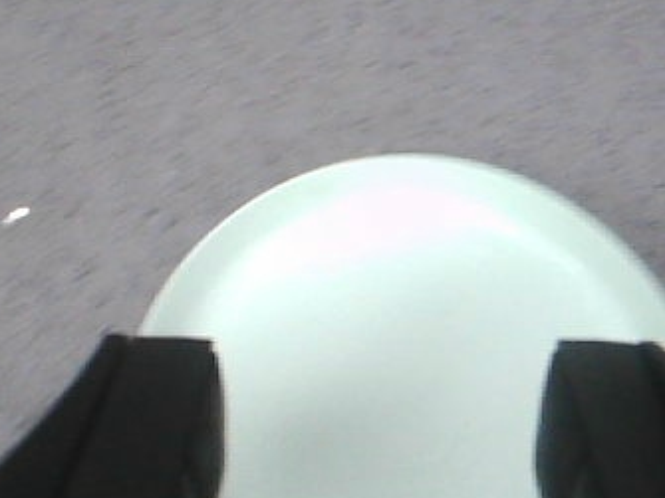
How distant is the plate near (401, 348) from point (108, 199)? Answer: Approximately 0.12 metres.
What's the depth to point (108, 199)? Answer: Approximately 0.36 metres.
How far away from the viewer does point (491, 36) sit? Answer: Approximately 0.39 metres.
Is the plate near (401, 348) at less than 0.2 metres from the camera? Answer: No.
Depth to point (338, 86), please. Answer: Approximately 0.38 metres.
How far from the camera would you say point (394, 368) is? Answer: Approximately 0.33 metres.
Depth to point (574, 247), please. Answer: Approximately 0.34 metres.
